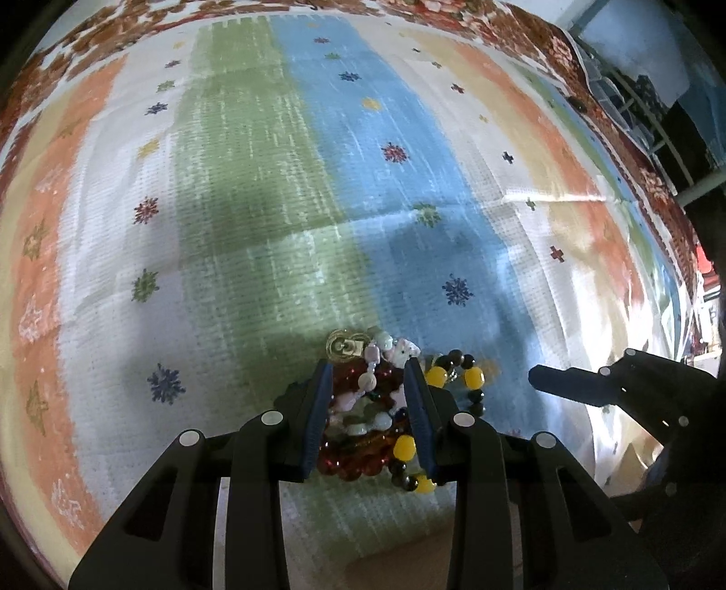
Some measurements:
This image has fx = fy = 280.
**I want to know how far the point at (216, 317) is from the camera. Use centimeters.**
Roughly 13.6 centimeters.

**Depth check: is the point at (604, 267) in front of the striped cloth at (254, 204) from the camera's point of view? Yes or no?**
no

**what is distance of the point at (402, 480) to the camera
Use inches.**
5.1 inches from the camera.

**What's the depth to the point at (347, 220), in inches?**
It's roughly 6.7 inches from the lens.

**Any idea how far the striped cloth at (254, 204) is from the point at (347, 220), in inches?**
I get 2.4 inches.

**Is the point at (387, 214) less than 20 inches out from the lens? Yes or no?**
yes

